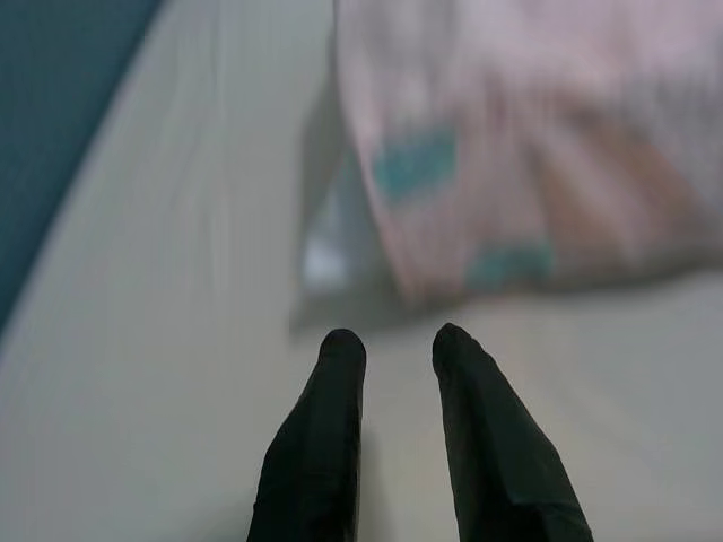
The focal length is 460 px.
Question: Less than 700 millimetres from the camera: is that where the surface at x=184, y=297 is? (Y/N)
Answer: Y

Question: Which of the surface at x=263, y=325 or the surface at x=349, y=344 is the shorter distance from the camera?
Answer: The surface at x=349, y=344

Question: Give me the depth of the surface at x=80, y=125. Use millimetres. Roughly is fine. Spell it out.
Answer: Four hundred forty-eight millimetres

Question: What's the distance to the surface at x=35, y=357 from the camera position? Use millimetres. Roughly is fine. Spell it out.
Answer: Two hundred eighty-three millimetres

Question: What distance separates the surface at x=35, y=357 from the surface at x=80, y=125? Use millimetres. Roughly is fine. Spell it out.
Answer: Two hundred sixty-eight millimetres

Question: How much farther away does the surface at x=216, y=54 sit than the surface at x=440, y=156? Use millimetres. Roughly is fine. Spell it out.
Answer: Three hundred seven millimetres

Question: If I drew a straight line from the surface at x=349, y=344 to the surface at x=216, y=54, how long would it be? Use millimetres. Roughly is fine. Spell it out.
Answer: Four hundred seventy millimetres

